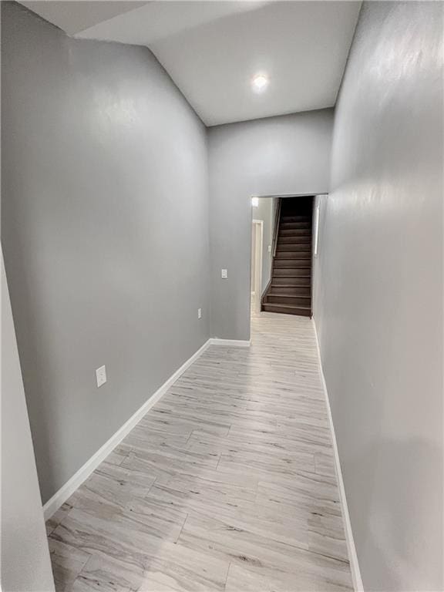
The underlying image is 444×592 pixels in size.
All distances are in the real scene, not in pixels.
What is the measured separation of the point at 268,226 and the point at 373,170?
16.5 feet

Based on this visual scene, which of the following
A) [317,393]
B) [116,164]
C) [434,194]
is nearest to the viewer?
[434,194]

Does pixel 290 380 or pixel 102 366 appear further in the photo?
pixel 290 380

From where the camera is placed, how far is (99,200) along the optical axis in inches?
58.4

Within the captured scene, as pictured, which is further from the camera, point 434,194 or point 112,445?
point 112,445

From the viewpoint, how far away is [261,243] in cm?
520

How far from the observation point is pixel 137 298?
188cm

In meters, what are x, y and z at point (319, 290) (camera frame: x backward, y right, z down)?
(-3.59, 1.44, -0.07)

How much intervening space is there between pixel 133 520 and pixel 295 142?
3585 mm

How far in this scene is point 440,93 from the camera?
1.72 ft

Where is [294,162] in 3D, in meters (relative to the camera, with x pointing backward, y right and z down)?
(-2.88, 0.85, -1.59)

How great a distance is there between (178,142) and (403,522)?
290 centimetres

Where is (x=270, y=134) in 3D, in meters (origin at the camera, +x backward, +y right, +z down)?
(-2.89, 0.58, -1.93)

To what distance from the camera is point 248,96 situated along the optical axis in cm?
243

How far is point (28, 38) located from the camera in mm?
1087

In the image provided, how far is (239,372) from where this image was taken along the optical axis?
2723 millimetres

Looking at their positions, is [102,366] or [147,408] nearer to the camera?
[102,366]

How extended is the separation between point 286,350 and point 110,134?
9.73 feet

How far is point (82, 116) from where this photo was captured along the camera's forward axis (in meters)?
1.35

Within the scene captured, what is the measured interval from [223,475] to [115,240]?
1.64m

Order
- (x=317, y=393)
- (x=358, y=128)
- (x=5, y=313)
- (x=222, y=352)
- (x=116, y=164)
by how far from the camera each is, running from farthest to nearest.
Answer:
(x=222, y=352) > (x=317, y=393) > (x=116, y=164) > (x=358, y=128) > (x=5, y=313)

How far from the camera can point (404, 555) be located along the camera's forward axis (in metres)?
0.62

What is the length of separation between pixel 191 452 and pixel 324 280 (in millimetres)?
2302
